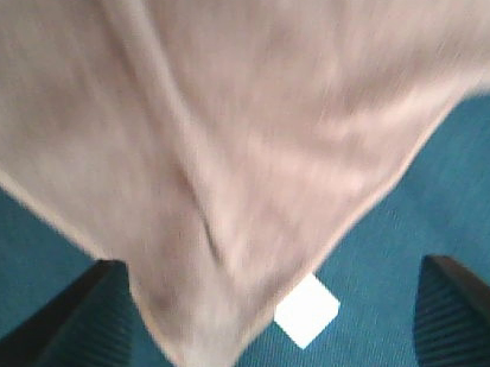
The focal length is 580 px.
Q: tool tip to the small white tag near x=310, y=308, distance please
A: 199 millimetres
